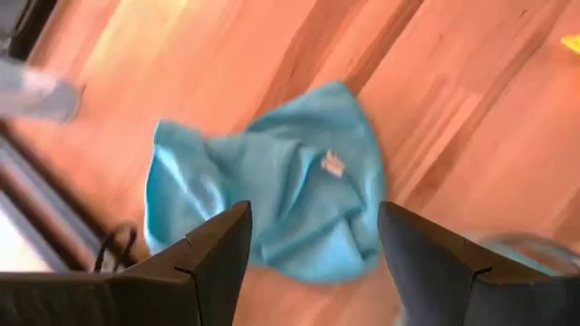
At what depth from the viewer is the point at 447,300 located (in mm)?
68

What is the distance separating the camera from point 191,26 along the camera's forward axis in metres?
0.325

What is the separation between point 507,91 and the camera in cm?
23.8

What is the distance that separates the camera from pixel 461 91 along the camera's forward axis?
0.812ft

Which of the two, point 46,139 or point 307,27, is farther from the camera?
point 46,139

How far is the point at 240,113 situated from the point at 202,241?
0.803ft

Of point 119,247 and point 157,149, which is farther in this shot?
point 119,247

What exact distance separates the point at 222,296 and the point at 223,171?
21.1 centimetres

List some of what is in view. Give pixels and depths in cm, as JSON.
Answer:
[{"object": "loose teal microfiber towel", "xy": [271, 196], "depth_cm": 26.7}]

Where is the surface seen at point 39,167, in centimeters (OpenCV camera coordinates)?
(-32.7, 0.2, 37.6)

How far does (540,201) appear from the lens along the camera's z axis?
8.99 inches

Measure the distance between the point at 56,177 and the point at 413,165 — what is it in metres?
0.425

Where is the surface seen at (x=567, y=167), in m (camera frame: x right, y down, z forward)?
(0.213, 0.002, 0.224)

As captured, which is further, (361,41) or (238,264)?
(361,41)

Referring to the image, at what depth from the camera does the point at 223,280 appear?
7.4cm

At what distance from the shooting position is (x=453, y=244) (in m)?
0.072

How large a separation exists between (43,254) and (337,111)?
1.236 ft

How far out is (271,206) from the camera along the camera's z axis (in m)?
0.266
